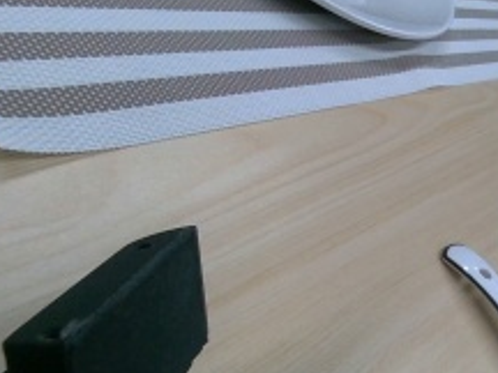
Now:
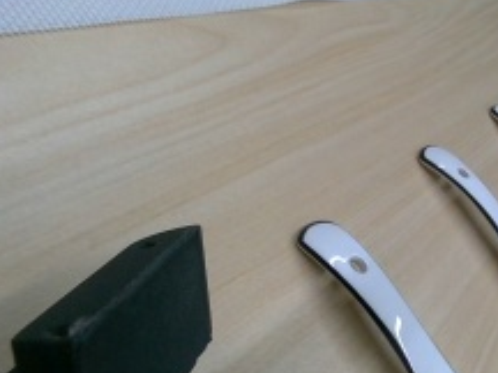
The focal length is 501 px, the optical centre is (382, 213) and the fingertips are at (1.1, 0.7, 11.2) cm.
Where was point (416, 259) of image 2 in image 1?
out of view
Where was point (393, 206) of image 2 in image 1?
out of view
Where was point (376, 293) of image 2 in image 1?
out of view
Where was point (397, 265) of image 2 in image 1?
out of view
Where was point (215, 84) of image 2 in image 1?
[383, 148]
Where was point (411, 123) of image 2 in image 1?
out of view
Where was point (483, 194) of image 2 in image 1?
out of view
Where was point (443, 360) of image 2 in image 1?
out of view
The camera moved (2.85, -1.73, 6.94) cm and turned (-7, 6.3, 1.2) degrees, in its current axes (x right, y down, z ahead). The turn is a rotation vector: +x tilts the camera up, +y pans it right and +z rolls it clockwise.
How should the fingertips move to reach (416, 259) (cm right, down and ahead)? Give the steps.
Match in image 1: out of view, so can't triangulate
Depth: about 18.9 cm
Right of the camera = (x - centre x) * depth / focal length = (416 - 382) * 18.9 / 501 = 1.3 cm
Down from the camera = (y - centre y) * depth / focal length = (259 - 213) * 18.9 / 501 = 1.7 cm
Offset = (right, down, depth) - fingertips = (1.3, 1.7, 18.9) - (1.1, 0.7, 11.2) = (0.2, 1.0, 7.7) cm
Between the fingers? no
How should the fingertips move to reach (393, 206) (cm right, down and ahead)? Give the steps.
Match in image 1: out of view, so can't triangulate
Depth: about 19.5 cm
Right of the camera = (x - centre x) * depth / focal length = (393 - 382) * 19.5 / 501 = 0.4 cm
Down from the camera = (y - centre y) * depth / focal length = (206 - 213) * 19.5 / 501 = -0.3 cm
Offset = (right, down, depth) - fingertips = (0.4, -0.3, 19.5) - (1.1, 0.7, 11.2) = (-0.7, -1.0, 8.3) cm
Between the fingers? no
